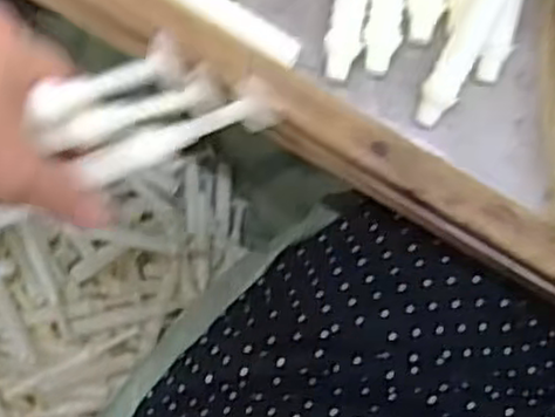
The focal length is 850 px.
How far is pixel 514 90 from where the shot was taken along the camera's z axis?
0.362 metres

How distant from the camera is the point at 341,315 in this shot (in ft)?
1.449

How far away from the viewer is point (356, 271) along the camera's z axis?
0.458 metres

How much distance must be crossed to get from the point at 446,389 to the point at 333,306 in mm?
73

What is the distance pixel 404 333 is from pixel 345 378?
0.049 meters

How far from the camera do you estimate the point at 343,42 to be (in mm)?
360

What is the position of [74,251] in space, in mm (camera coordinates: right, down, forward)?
(-180, 39, 751)

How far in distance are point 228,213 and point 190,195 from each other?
0.140 ft

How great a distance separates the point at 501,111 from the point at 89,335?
482 mm

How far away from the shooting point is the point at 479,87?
0.365 meters

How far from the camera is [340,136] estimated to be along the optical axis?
34.3cm

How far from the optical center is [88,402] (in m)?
0.724

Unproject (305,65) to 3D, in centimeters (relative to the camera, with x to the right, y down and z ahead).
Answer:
(1.2, -6.2, 37.6)

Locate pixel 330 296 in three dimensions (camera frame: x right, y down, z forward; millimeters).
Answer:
(29, 48, 452)

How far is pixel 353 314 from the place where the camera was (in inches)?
17.33

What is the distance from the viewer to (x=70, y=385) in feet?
2.365

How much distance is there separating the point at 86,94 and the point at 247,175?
1.754ft
